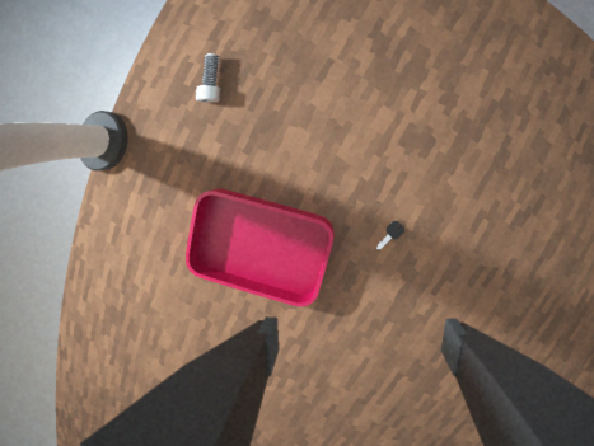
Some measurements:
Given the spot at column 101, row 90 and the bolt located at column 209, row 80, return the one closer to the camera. Of the spot at column 101, row 90 and the bolt located at column 209, row 80, the one in front from the camera's view is the bolt located at column 209, row 80.
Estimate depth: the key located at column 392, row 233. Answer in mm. The distance between the lens and the key located at column 392, row 233 is 441mm.
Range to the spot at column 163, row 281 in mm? From the viewpoint of this photo, the spot at column 163, row 281 is 501mm away.
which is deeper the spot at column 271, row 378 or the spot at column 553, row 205 Measured from the camera, the farther of the spot at column 271, row 378 and the spot at column 553, row 205 is the spot at column 271, row 378.
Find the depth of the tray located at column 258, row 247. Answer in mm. Relative to the camera, the tray located at column 258, row 247 sits at a depth of 468mm.
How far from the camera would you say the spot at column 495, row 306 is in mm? The spot at column 495, row 306 is at a depth of 441mm.
